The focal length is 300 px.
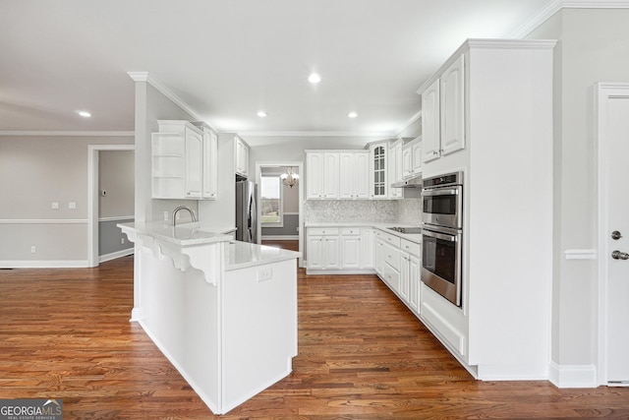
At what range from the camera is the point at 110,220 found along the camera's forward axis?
6.70 metres

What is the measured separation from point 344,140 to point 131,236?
418 centimetres

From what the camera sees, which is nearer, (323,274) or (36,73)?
(36,73)

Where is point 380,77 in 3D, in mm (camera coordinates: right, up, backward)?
(753, 1505, -3385)

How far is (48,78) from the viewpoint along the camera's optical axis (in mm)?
3477

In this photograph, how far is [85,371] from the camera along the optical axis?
7.37 feet

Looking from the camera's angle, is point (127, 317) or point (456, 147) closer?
point (456, 147)

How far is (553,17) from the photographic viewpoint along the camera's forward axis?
2107mm

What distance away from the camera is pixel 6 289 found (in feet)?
14.3

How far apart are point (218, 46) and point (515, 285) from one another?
3.11 meters

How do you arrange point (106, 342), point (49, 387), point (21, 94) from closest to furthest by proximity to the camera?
point (49, 387)
point (106, 342)
point (21, 94)

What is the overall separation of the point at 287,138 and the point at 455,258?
4372 mm

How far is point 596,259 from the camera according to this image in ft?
6.68

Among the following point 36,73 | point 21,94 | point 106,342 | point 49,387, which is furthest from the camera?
point 21,94

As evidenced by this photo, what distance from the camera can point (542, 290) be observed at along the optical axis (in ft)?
6.89

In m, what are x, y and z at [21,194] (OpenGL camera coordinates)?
(-5.78, 0.31, -5.88)

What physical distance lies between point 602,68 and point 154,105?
407cm

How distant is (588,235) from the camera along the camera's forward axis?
2049 millimetres

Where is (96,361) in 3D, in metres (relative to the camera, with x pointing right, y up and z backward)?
(-1.75, -1.21, -2.39)

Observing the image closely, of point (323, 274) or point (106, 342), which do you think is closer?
point (106, 342)

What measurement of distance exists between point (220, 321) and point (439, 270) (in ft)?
5.80

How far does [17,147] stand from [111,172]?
159cm

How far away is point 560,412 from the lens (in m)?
1.80
